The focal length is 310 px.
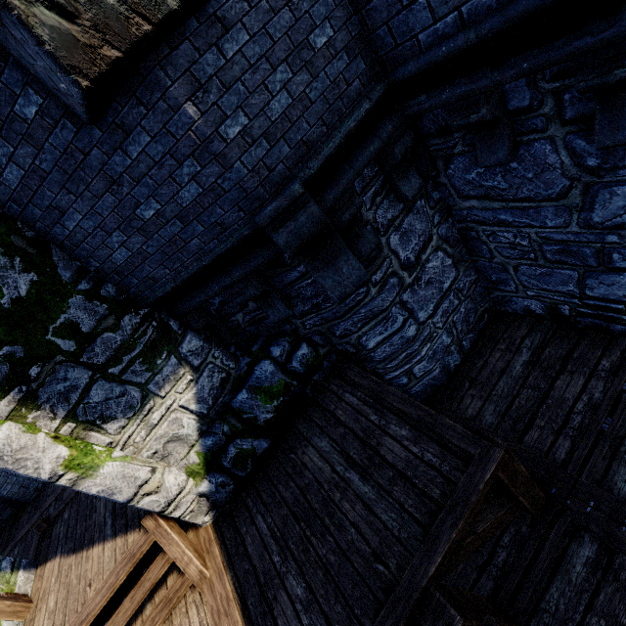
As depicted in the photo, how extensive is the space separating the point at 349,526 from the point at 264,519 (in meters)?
1.20

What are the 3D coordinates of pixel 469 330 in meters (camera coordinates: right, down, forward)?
(2.79, 0.31, 5.59)

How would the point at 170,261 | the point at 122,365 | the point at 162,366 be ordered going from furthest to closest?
the point at 162,366
the point at 122,365
the point at 170,261

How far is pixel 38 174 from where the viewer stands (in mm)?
2584

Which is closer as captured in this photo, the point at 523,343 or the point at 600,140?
the point at 600,140

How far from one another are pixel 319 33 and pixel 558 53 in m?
1.74

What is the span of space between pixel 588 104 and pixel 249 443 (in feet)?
16.1

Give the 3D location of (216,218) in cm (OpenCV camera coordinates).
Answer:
(-85, -84, 277)

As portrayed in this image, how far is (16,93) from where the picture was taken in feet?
7.15

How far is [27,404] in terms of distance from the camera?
313cm

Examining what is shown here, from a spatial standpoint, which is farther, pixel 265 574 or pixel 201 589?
pixel 201 589

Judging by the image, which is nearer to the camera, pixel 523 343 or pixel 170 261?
pixel 170 261

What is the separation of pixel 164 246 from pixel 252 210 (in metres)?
1.00

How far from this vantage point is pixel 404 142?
341 centimetres

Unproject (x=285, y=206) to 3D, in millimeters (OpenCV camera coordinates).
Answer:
(-230, -875, 2580)

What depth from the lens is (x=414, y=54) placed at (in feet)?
8.59

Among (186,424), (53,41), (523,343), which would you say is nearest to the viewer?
(53,41)

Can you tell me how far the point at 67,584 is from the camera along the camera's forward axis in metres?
4.47

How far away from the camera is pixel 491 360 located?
533 cm

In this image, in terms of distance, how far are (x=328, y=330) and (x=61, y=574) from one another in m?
5.46

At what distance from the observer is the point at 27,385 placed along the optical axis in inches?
122

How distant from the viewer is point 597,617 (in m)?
3.12

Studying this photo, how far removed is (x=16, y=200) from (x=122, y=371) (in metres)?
1.88
